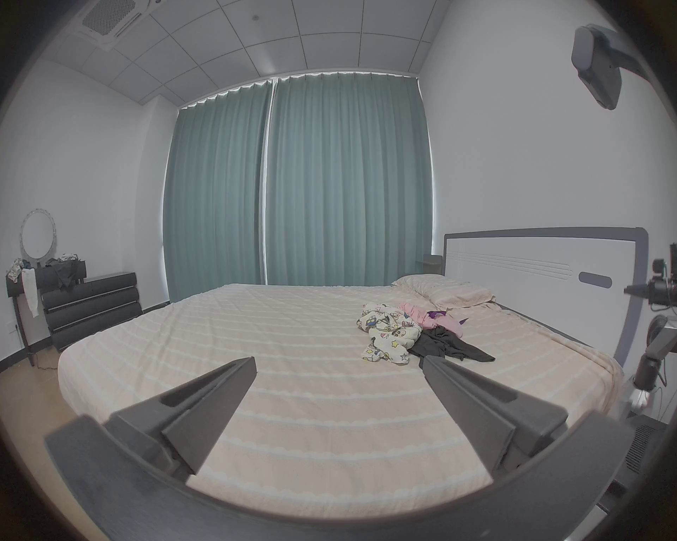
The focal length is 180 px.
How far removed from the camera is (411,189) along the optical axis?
69.41 inches

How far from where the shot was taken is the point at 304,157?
1727mm

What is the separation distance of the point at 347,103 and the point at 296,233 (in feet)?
5.263

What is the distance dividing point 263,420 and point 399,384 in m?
0.332

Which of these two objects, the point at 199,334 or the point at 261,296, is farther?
the point at 261,296

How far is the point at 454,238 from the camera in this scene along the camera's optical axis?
134.2cm

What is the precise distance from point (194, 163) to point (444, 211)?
2937mm

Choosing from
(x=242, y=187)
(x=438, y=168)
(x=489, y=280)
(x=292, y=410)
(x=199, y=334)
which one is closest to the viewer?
(x=292, y=410)

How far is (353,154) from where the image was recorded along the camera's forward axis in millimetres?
1712

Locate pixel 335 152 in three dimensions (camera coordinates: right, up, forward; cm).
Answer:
(-3.0, 123.2, 171.3)

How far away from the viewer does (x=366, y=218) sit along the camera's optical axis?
5.951 ft

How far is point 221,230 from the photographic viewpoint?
185.9 cm

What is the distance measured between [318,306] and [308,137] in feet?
5.830

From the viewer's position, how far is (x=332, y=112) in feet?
5.384

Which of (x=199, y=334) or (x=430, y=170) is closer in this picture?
(x=199, y=334)

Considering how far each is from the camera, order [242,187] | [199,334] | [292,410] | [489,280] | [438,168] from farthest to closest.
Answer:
[242,187]
[438,168]
[489,280]
[199,334]
[292,410]

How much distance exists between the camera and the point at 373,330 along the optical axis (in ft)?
2.153

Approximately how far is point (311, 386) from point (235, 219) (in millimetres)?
1978

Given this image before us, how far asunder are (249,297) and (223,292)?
311 millimetres

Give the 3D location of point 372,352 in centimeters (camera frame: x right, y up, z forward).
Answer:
(10.8, -25.8, 54.6)

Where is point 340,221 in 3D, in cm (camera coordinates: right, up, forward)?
(1.7, 49.3, 181.9)

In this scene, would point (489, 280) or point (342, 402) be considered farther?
point (489, 280)

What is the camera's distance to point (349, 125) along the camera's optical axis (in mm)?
1663
